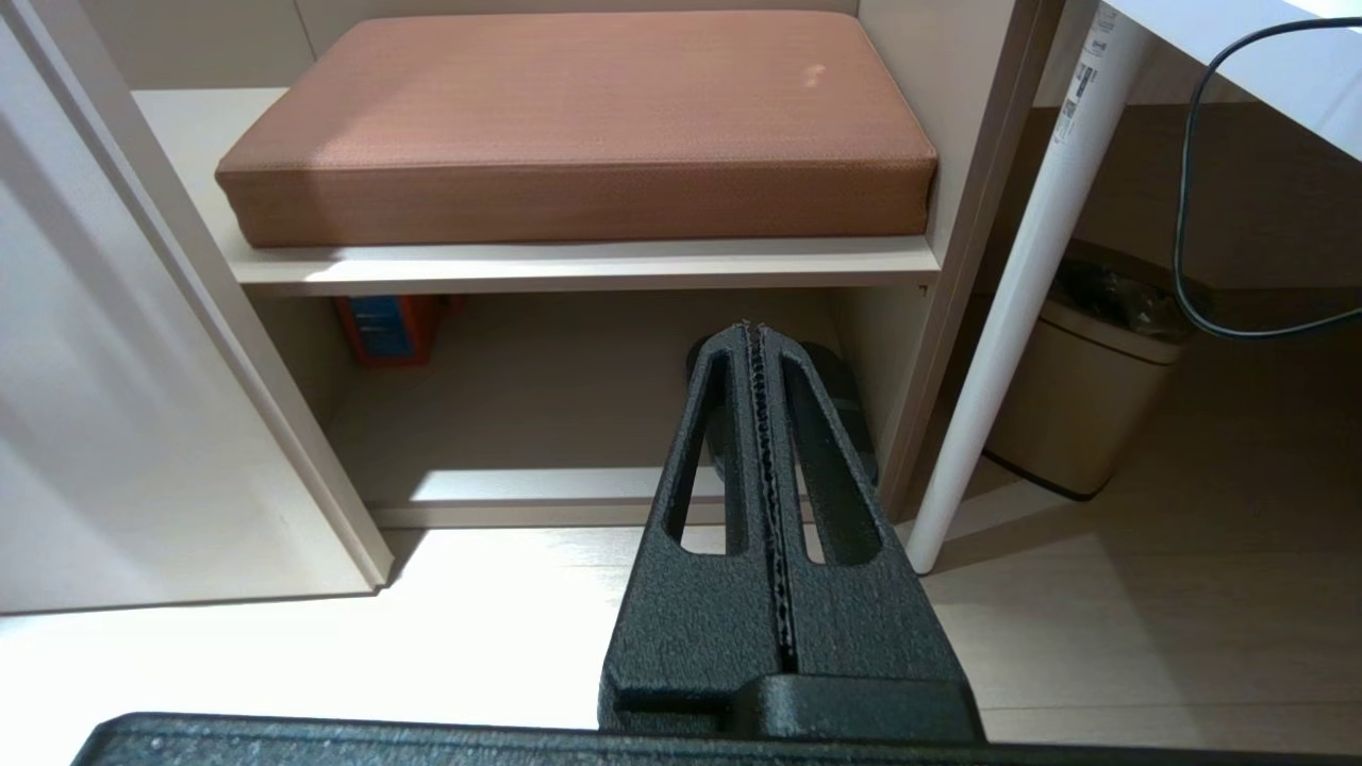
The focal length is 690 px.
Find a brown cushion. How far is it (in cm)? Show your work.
Position in the image: (702, 123)
Edges: (246, 133), (915, 120)
Size in the image = sqrt((915 - 246)^2 + (133 - 120)^2) = 669 px
Real size: about 66.4 cm
Depth = focal length * real size / size in the image = 690 * 66.4 / 669 = 68.5 cm
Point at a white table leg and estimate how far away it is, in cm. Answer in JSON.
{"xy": [1113, 49], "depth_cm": 44.2}
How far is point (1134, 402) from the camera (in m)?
0.812
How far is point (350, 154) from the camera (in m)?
0.640
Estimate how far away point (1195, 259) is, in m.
1.222
